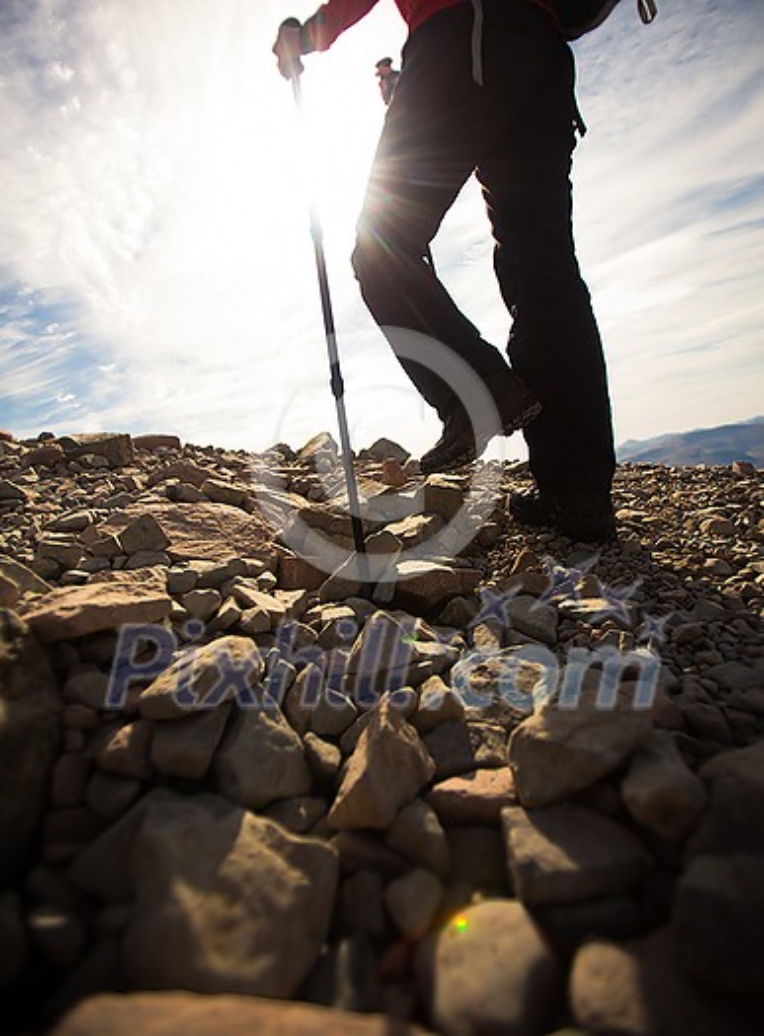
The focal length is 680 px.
Give your best guess for how wide the rock @ (212,898) is. (Unit: m) -> Measured across, the rock @ (212,898) comes to 0.2 m.
what length is the trekking pole @ (332,354)
(Unit: m) -> The length of the trekking pole @ (332,354) is about 1.1 m.
ok so the trekking pole @ (332,354) and the rock @ (212,898), which one is further away from the camera in this shot -> Looking at the trekking pole @ (332,354) and the rock @ (212,898), the one further back is the trekking pole.
